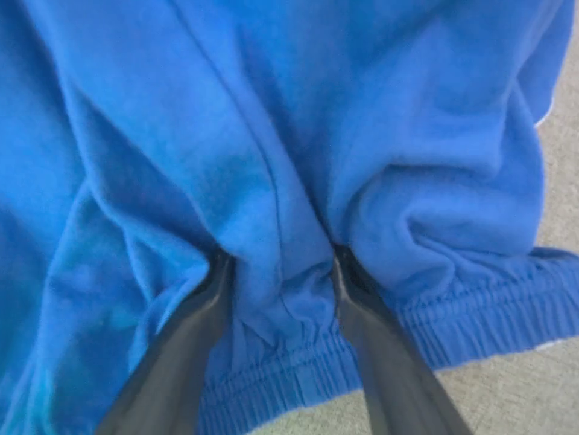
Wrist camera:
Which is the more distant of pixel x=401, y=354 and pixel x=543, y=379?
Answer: pixel x=543, y=379
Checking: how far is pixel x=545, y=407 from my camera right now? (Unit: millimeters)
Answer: about 128 mm
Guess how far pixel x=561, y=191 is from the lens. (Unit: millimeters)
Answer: about 131 mm
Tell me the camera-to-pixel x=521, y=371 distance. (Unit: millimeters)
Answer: about 125 mm
